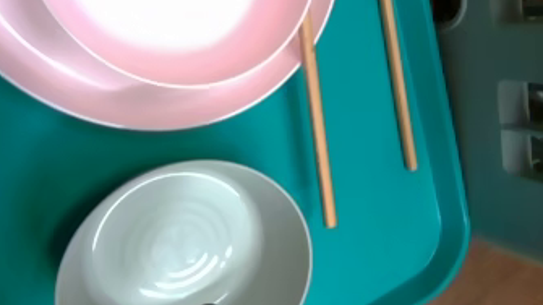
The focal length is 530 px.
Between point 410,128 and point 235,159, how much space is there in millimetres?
117

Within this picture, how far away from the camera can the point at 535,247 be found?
0.314m

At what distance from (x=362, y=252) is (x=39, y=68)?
216 millimetres

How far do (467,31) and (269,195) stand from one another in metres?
0.163

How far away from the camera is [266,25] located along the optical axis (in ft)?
0.885

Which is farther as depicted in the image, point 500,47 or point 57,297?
point 500,47

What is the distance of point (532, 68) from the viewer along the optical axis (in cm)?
28.3

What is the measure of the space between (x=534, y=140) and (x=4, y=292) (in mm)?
297

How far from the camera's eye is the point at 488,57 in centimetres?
31.1

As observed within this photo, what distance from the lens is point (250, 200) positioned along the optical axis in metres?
0.298

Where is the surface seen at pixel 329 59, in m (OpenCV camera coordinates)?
(0.035, -0.056, 0.314)

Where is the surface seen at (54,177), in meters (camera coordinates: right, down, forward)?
(-0.103, 0.012, 0.277)

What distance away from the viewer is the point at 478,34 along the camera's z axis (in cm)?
31.2

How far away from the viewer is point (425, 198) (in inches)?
14.26

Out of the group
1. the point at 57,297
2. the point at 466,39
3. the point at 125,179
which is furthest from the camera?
the point at 466,39

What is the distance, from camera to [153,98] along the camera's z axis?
26.8 cm

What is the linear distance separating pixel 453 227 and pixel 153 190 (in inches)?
8.26

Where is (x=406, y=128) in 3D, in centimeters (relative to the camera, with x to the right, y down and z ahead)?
(8.8, -1.5, 33.8)

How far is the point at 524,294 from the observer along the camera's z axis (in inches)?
16.40

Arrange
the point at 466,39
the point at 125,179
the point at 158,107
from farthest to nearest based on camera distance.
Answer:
the point at 466,39
the point at 125,179
the point at 158,107

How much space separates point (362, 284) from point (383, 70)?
0.476 ft

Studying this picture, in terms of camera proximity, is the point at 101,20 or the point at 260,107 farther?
the point at 260,107

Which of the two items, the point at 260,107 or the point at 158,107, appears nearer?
the point at 158,107
